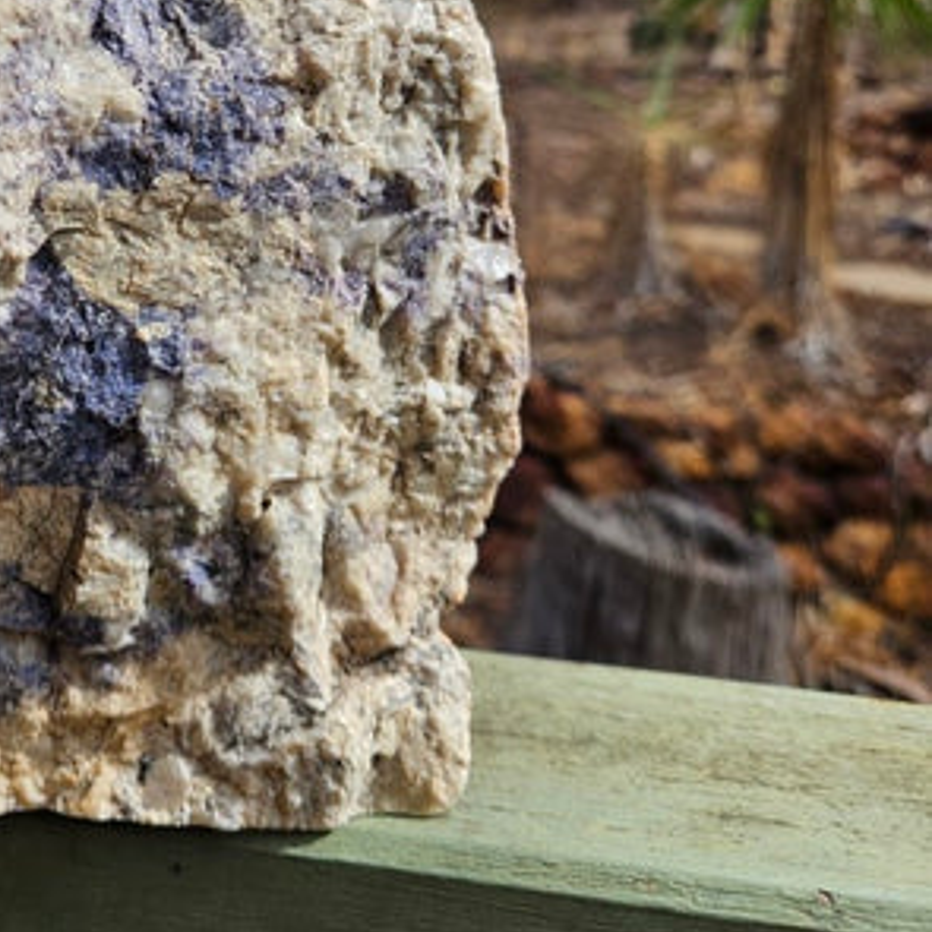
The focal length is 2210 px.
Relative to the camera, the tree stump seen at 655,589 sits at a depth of 287.0 centimeters.
